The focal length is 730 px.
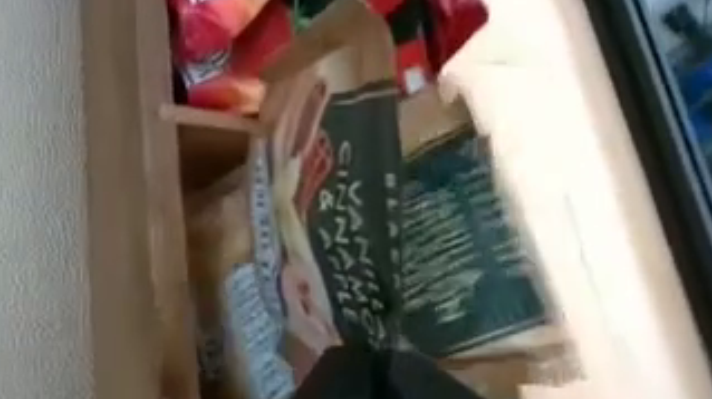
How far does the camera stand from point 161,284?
147mm

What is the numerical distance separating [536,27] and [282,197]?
0.249m

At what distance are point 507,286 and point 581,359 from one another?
0.174 meters

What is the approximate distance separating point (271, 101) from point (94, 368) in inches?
3.31

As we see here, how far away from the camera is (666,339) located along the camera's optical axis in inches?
12.76

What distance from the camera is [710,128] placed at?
1.579 metres

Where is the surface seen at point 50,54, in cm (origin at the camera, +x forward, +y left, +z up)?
(20.3, 8.8, 4.2)

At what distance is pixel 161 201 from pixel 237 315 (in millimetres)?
32

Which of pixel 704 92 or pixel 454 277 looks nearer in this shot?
pixel 454 277

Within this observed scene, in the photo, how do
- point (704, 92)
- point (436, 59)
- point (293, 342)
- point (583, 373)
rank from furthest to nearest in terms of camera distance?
point (704, 92) → point (583, 373) → point (436, 59) → point (293, 342)

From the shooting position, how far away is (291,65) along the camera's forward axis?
5.87 inches

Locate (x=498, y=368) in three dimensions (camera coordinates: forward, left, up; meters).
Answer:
(0.130, -0.025, -0.030)

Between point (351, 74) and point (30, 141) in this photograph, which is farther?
point (30, 141)

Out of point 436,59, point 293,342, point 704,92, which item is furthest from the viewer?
point 704,92

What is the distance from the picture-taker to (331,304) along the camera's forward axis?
11.6 centimetres

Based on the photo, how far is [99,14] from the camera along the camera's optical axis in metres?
0.195

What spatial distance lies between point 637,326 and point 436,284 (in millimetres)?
211

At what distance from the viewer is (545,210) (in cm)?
30.7

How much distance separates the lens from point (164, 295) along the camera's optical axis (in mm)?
147

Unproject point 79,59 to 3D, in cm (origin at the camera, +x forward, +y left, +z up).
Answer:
(20.7, 8.1, 4.1)

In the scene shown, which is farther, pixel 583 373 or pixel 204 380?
pixel 583 373

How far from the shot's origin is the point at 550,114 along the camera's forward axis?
33.2cm

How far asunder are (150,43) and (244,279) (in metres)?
0.064
